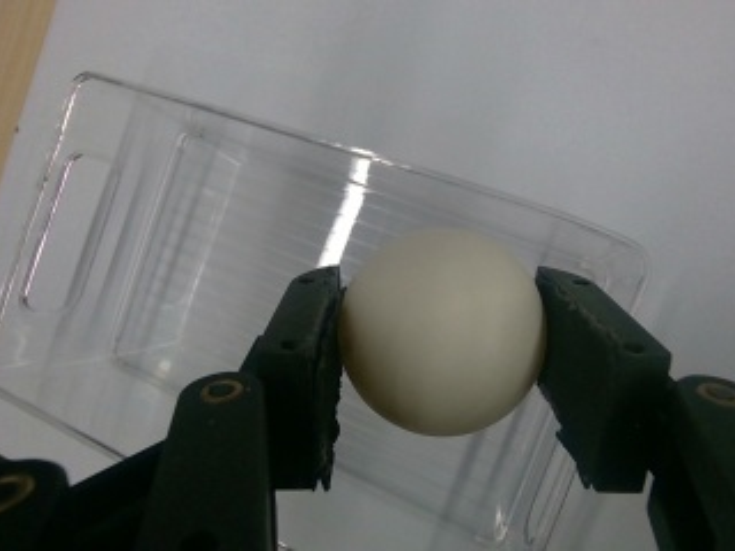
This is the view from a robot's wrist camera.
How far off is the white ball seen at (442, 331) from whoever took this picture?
0.076 metres
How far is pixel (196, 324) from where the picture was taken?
0.307 metres
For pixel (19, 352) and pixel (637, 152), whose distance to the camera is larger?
Pixel (19, 352)
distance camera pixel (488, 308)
0.077 metres
